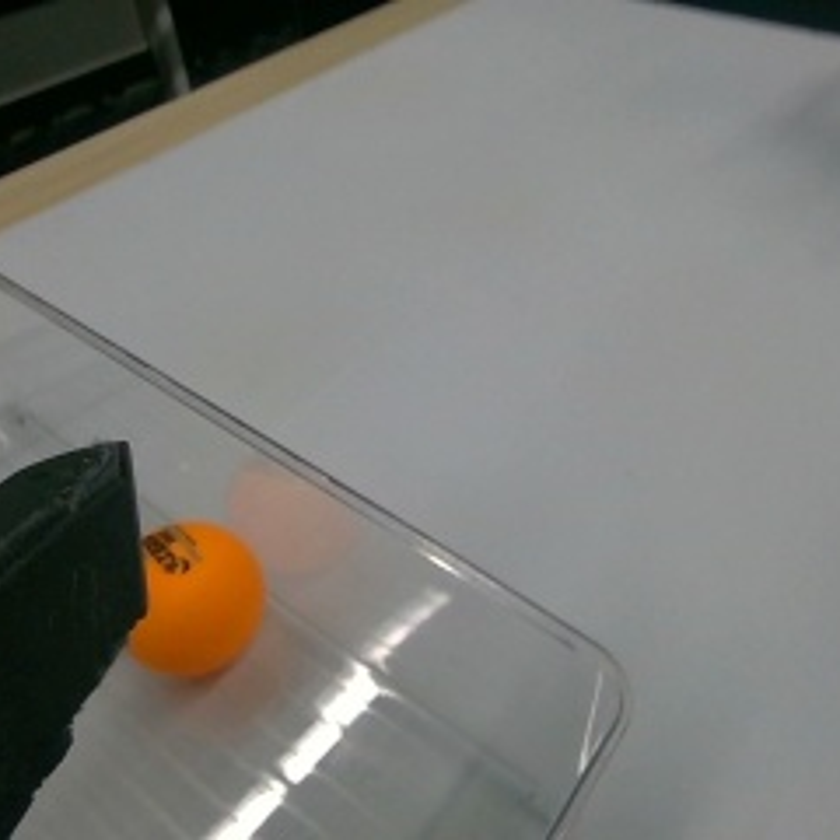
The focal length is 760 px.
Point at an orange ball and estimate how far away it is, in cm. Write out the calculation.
Pixel: (194, 631)
Edges: (190, 673), (210, 527)
Apparent size = √((210 - 190)² + (673 - 527)²) = 147 px
Actual size ≈ 3.8 cm
Distance from the camera = focal length × actual size / apparent size = 760 × 3.8 / 147 = 19.6 cm
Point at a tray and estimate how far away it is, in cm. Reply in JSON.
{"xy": [411, 715], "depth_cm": 20.8}
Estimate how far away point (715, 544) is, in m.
0.25
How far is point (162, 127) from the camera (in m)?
0.50
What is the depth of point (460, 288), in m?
0.34
